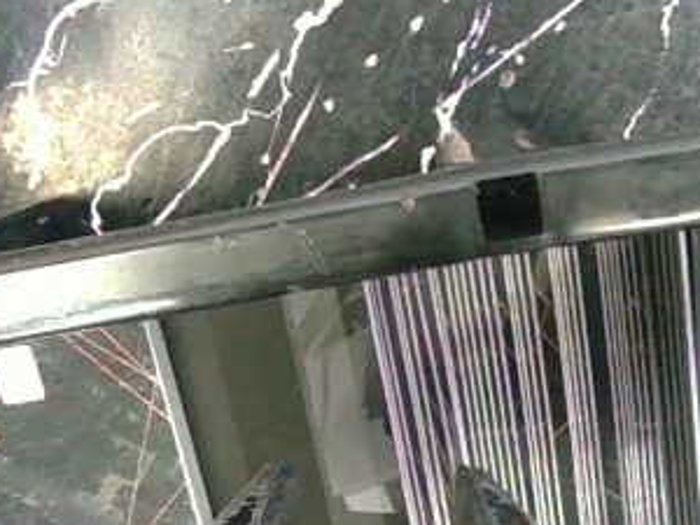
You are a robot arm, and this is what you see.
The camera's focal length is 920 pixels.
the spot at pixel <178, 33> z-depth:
177 mm
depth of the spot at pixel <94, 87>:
180 mm
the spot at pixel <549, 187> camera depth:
98 mm
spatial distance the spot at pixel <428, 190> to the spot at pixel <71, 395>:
103 mm
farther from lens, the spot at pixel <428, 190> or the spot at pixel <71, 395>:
the spot at pixel <71, 395>
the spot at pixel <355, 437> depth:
172 mm
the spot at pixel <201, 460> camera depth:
178 mm
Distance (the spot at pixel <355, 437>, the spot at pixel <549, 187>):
87 mm
